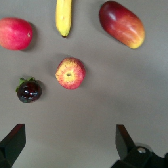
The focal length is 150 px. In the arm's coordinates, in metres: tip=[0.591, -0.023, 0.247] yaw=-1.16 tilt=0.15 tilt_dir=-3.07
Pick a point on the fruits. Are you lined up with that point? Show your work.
Fruits: at (70, 73)
Spot straight below the gripper: (79, 82)
Gap right in the picture ≈ -0.019 m
Gap up in the picture ≈ 0.020 m
Picture right, in the arm's axes = (cos(yaw), sin(yaw)) = (cos(-1.16), sin(-1.16)) = (0.399, -0.917)
Picture up, in the arm's axes = (-sin(yaw), cos(yaw)) = (0.917, 0.399)
Move = gap right × picture right + gap up × picture up = -0.019 × (0.399, -0.917) + 0.020 × (0.917, 0.399) = (0.011, 0.025) m
Target = tip + move = (0.591, -0.023) + (0.011, 0.025) = (0.602, 0.002) m
Distance to move = √(0.011² + 0.025²) = 0.027 m
Lined up (within 0.02 m)? 0.027 ≥ 0.02, so no
